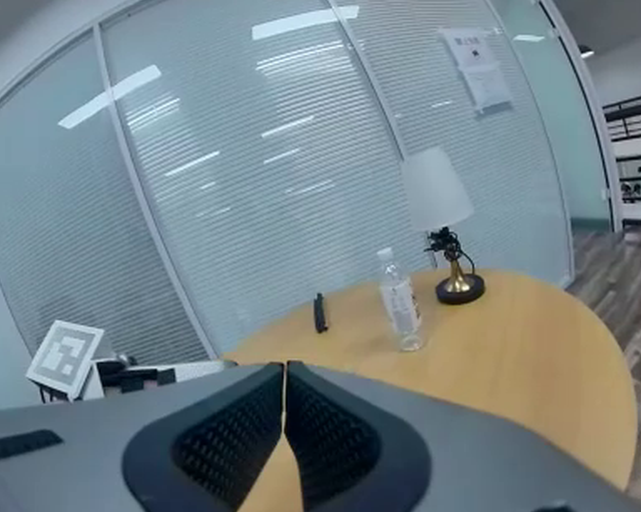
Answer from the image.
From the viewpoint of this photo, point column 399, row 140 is 1011 mm away.
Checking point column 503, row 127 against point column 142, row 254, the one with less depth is point column 142, row 254.
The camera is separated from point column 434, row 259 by 1125 mm.
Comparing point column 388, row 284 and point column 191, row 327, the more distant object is point column 191, row 327.
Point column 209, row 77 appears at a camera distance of 842 mm.
